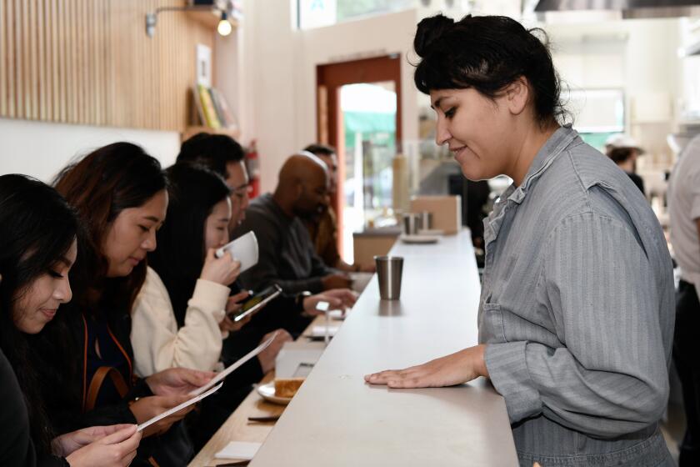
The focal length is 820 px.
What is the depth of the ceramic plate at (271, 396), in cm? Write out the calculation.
Opposite edges: (261, 384), (286, 405)
Actual span ~ 9.2 cm
Span in the image = sqrt((286 - 261)**2 + (405 - 384)**2) = 33 px
Distance from the camera = focal length * actual span / span in the image = 820 * 9.2 / 33 = 228.6 cm
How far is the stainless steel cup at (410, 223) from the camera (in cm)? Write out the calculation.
Opposite edges: (411, 212), (411, 235)
Actual span ~ 12.1 cm
Span in the image = 235 - 212 = 23 px
Distance from the camera = focal length * actual span / span in the image = 820 * 12.1 / 23 = 431.4 cm
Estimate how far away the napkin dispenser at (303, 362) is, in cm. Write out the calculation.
Opposite edges: (274, 377), (324, 344)
Actual span ~ 19.4 cm
Span in the image = sqrt((324 - 274)**2 + (377 - 344)**2) = 60 px
Distance from the camera = focal length * actual span / span in the image = 820 * 19.4 / 60 = 265.1 cm
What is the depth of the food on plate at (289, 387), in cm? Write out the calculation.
Opposite edges: (274, 381), (303, 381)
Actual span ~ 8.2 cm
Span in the image = 303 - 274 = 29 px
Distance from the camera = focal length * actual span / span in the image = 820 * 8.2 / 29 = 231.9 cm
